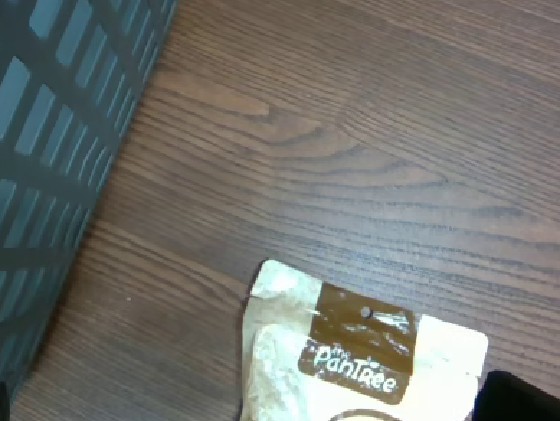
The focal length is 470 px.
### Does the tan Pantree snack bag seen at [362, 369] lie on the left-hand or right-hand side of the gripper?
Right.

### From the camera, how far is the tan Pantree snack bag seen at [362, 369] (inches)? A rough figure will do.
12 inches.

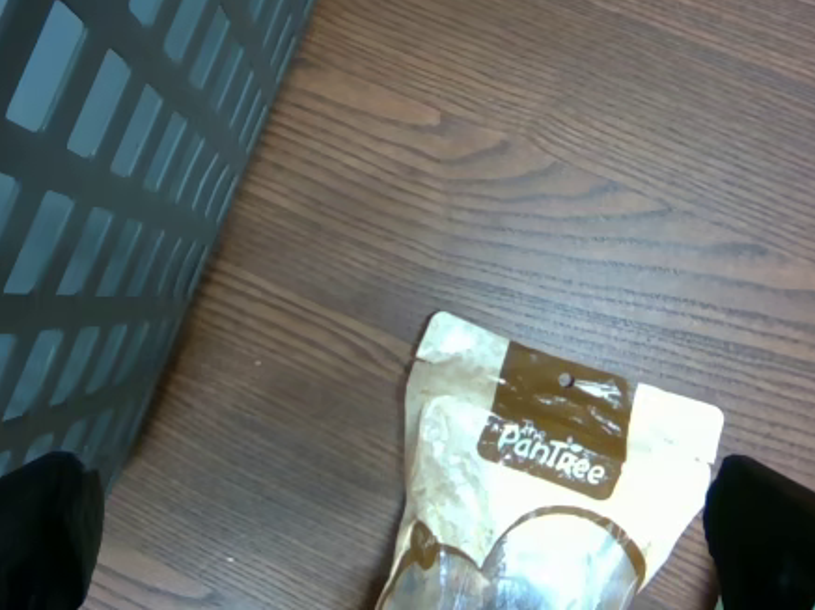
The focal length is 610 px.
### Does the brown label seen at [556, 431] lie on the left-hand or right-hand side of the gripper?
Right.

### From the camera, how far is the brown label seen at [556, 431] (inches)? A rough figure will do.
12 inches.

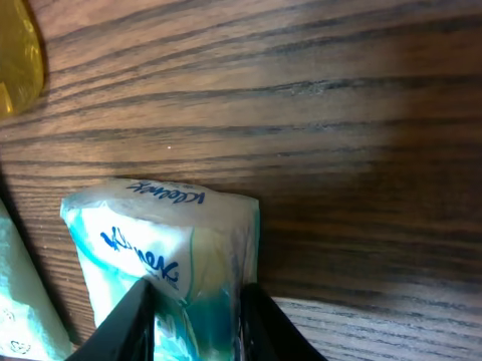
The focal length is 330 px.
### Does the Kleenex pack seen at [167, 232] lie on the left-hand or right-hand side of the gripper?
Left.

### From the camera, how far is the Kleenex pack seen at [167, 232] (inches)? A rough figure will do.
3 inches.

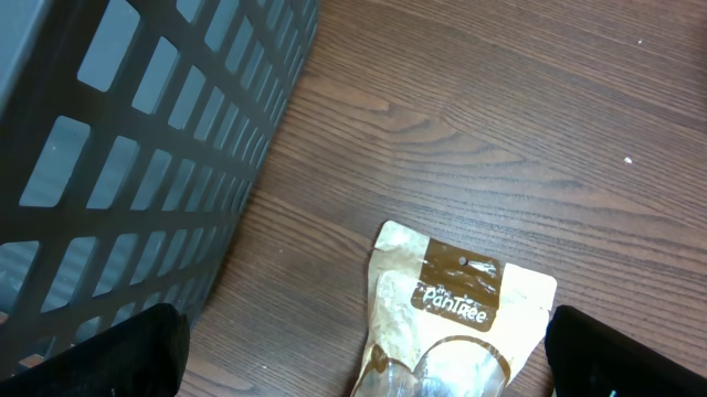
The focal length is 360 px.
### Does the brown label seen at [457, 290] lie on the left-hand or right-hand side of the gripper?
Right.

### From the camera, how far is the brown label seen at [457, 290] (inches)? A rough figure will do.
12 inches.

